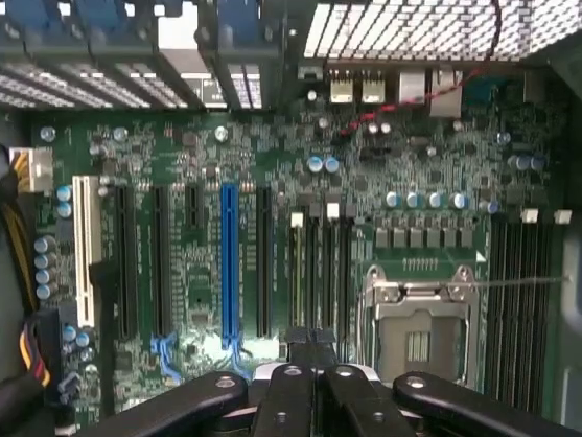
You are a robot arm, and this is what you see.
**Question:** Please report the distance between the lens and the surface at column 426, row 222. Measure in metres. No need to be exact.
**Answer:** It's roughly 0.25 m from the lens.

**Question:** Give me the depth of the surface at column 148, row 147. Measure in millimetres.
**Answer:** 242 mm.

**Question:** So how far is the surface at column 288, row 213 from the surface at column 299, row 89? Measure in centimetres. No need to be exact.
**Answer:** That's roughly 7 cm.

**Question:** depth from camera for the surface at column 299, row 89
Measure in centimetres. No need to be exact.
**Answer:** 24 cm or so.

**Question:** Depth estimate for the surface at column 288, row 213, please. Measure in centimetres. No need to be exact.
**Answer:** I'd estimate 25 cm.

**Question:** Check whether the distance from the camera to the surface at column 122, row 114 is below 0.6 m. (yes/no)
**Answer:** Yes.

